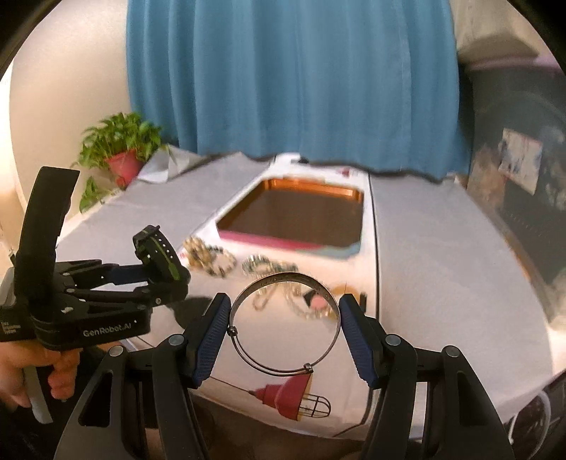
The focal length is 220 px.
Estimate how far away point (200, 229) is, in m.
0.397
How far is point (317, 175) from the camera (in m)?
0.604
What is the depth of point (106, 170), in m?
0.627
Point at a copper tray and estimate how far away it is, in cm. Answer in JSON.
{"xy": [287, 213], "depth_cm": 43.2}
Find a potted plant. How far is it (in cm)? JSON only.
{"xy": [126, 138], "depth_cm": 50.8}
